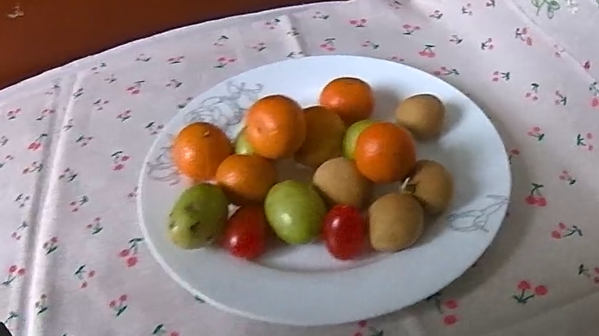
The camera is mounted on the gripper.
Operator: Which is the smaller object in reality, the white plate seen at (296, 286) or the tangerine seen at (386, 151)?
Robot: tangerine
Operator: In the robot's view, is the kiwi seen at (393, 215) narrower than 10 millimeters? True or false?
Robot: False.
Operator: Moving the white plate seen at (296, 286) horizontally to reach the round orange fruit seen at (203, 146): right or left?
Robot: left
